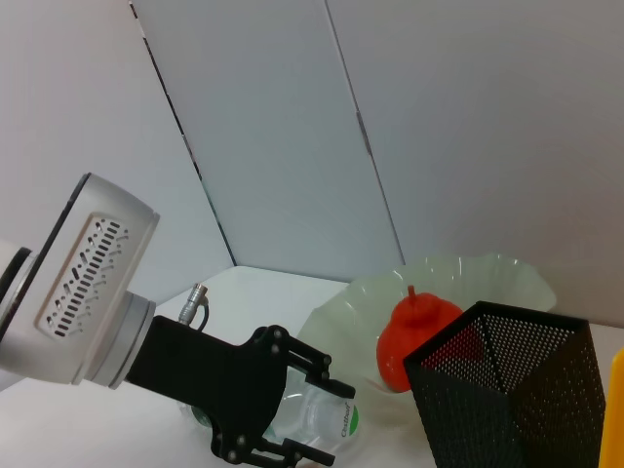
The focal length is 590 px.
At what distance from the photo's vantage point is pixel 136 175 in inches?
35.24

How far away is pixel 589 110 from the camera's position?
0.435m

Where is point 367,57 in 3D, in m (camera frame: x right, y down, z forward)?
(0.047, -0.173, 0.574)

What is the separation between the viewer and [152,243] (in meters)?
0.918

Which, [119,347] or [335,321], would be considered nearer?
[119,347]

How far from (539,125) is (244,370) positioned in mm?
298

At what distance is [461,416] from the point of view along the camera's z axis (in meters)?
0.306

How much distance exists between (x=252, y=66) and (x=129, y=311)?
454mm

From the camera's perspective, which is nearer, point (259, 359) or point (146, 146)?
point (259, 359)

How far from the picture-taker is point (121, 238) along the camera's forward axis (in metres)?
0.315

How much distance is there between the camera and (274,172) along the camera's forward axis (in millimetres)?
785

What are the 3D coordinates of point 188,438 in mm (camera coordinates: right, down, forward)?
(-118, 184, 539)

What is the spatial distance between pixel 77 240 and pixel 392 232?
411 mm

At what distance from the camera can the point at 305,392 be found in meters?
0.457

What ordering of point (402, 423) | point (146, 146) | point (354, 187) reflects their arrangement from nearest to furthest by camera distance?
point (402, 423) < point (354, 187) < point (146, 146)

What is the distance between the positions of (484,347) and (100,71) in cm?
70.7

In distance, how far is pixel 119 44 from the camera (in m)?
0.867
